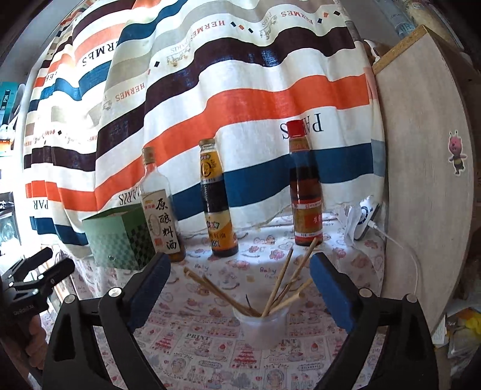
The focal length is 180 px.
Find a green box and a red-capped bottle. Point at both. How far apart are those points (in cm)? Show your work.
Green box: pixel (117, 235), depth ≈ 33.5 cm
Red-capped bottle: pixel (306, 193), depth ≈ 34.5 cm
Difference across the image ≈ 40.8 cm
Depth difference = 34.5 - 33.5 = 1.0 cm
Straight-line distance = √(difference across the image² + depth difference²) = √(40.8² + 1.0²) = 40.8 cm
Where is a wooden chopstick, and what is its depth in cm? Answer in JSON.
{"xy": [268, 305], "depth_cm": 24.9}
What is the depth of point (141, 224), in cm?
38.4
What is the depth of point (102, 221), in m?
0.334
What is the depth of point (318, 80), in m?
0.260
